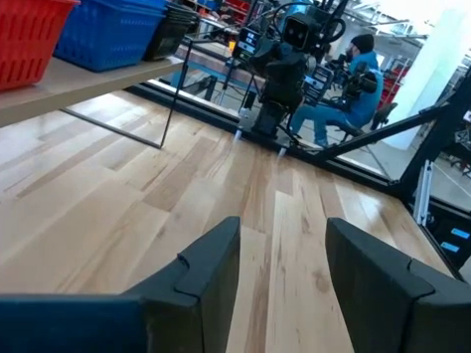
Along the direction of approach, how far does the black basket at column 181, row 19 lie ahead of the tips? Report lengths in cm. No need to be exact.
That'd be 31 cm.

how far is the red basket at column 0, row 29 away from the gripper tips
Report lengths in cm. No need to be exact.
Something like 17 cm.

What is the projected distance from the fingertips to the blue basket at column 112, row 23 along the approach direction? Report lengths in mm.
Around 190 mm forward.

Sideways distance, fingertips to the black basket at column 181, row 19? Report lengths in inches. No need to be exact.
Close to 4 in left.

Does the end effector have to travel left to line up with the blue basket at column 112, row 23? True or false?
True

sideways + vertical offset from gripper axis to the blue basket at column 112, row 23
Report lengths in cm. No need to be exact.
You'd move 13 cm left and 8 cm up.

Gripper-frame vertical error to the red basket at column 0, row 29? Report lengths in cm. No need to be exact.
It's 7 cm up.

